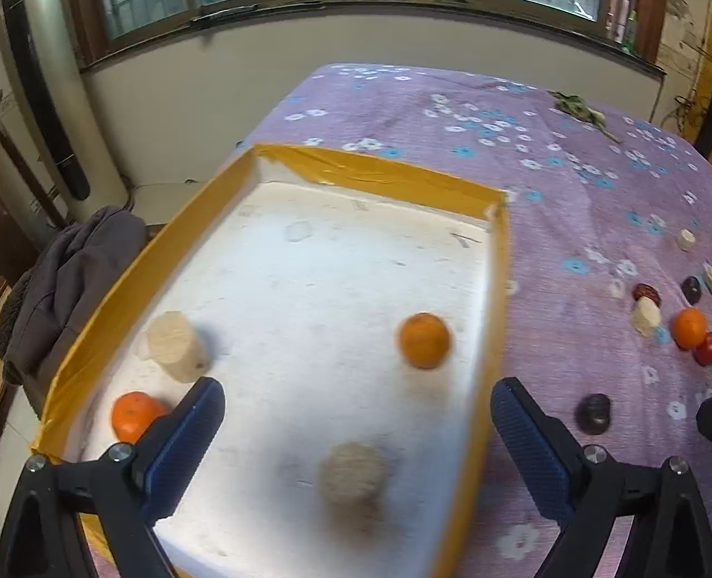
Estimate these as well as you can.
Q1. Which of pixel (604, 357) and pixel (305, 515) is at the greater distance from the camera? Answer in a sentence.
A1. Ranking pixel (604, 357) and pixel (305, 515) by depth, the farther comes out as pixel (604, 357).

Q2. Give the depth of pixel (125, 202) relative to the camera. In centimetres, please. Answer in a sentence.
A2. The range from the camera to pixel (125, 202) is 156.0 cm.

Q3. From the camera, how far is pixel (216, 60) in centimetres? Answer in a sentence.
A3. The image puts pixel (216, 60) at a depth of 110.6 cm.

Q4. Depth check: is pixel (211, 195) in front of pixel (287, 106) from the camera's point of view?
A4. Yep

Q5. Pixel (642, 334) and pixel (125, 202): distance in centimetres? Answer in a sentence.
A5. The straight-line distance between pixel (642, 334) and pixel (125, 202) is 210.7 cm.

